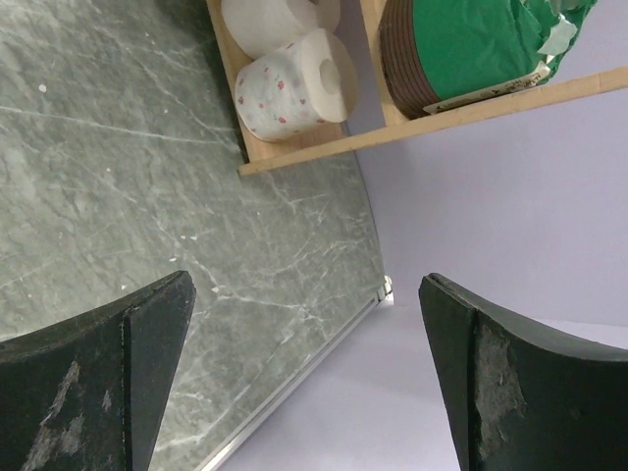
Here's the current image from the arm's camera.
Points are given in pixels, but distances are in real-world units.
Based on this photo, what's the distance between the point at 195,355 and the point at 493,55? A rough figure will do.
0.47 m
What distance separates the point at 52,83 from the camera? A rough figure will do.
0.39 m
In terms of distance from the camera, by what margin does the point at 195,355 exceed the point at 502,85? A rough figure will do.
0.20 m
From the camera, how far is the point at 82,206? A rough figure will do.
0.41 m
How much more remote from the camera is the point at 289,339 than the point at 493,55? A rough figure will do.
0.34 m
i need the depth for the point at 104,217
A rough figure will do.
0.43 m
